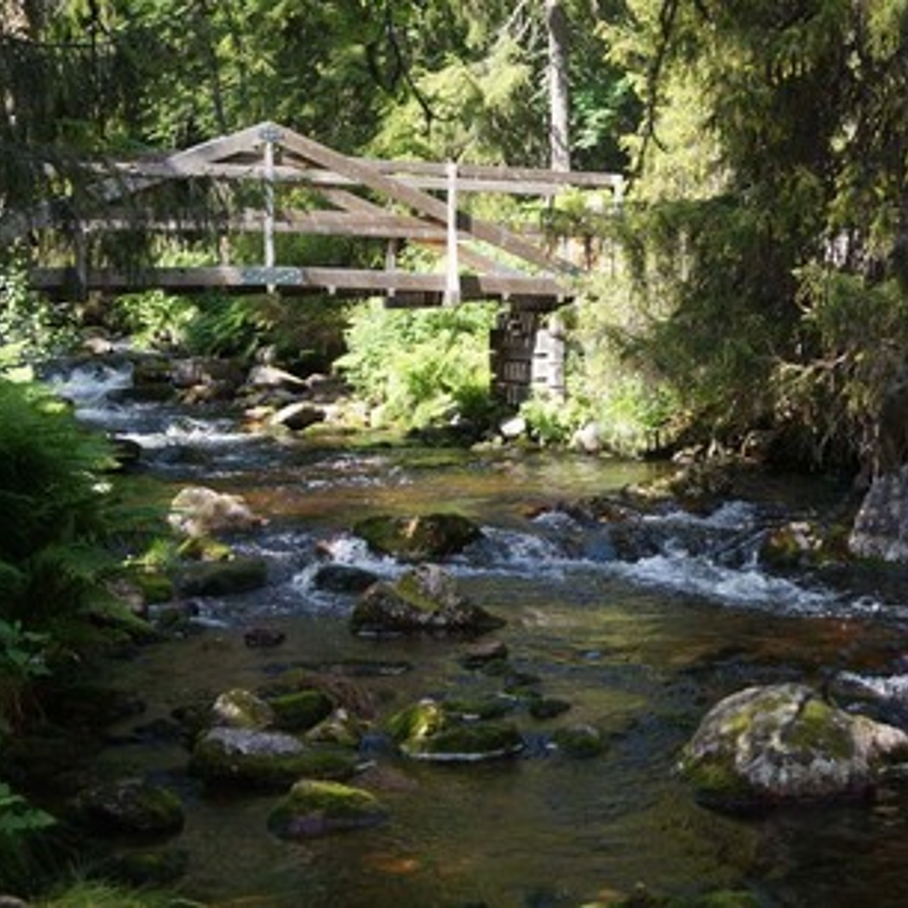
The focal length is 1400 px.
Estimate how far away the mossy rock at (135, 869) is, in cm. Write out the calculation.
Edges: (94, 871), (188, 864)
Real size ≈ 36.4 cm
Apparent size = √((188 − 94)² + (871 − 864)²) = 94 px
Distance = focal length × real size ÷ apparent size = 1400 × 36.4 ÷ 94 = 542.1 cm
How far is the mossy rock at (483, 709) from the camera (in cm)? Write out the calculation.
Edges: (443, 707), (515, 705)
Real size ≈ 38.8 cm
Apparent size = √((515 − 443)² + (707 − 705)²) = 72 px
Distance = focal length × real size ÷ apparent size = 1400 × 38.8 ÷ 72 = 754.4 cm
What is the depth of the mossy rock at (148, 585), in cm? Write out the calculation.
Edges: (130, 579), (172, 579)
Real size ≈ 29.8 cm
Apparent size = 172 − 130 = 42 px
Distance = focal length × real size ÷ apparent size = 1400 × 29.8 ÷ 42 = 993.3 cm
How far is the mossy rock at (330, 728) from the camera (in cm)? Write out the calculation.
Edges: (305, 732), (363, 732)
Real size ≈ 29.2 cm
Apparent size = 363 − 305 = 58 px
Distance = focal length × real size ÷ apparent size = 1400 × 29.2 ÷ 58 = 704.8 cm
